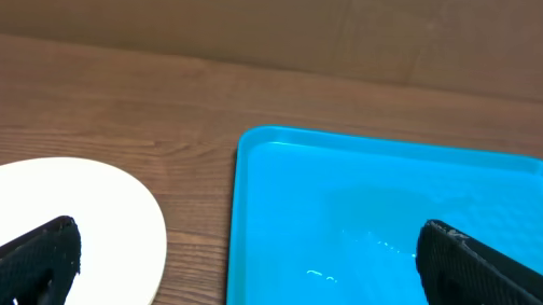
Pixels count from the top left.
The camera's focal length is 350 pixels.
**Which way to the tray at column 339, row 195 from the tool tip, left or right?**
Right.

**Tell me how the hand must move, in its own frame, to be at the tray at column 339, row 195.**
Right 9.2 cm, then down 16.0 cm, then forward 21.1 cm.

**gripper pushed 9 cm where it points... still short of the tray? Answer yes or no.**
Yes.

